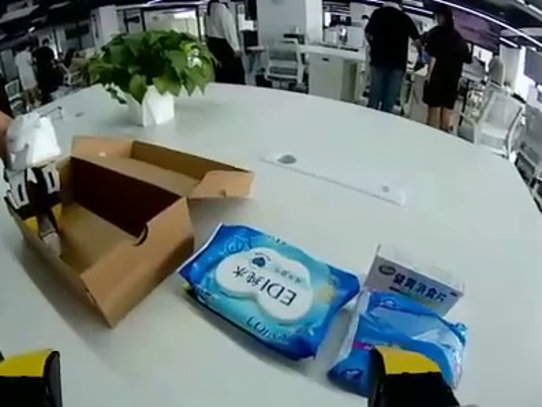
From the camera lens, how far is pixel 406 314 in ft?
0.778

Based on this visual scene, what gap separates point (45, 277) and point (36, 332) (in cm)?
9.6

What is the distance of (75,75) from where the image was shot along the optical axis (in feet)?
13.703

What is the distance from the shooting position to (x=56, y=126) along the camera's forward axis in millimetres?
893

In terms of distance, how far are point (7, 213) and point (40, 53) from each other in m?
6.108

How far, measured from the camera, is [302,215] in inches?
17.81

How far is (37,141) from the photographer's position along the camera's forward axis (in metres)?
0.271

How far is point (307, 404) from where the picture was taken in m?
0.217

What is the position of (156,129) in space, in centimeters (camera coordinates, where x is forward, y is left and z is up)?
(75.8, 31.9, 22.0)

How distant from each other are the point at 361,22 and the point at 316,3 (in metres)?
1.034

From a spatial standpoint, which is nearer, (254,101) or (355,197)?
(355,197)

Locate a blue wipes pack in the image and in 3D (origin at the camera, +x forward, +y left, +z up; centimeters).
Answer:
(268,287), at (28.9, 0.1, -8.6)

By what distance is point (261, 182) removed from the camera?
0.527 m

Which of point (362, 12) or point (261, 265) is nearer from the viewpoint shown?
point (261, 265)

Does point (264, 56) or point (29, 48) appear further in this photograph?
point (29, 48)

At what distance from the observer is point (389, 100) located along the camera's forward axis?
2.515 m

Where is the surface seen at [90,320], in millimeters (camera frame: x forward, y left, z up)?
(266, 205, -136)

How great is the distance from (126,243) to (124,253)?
1.0 cm
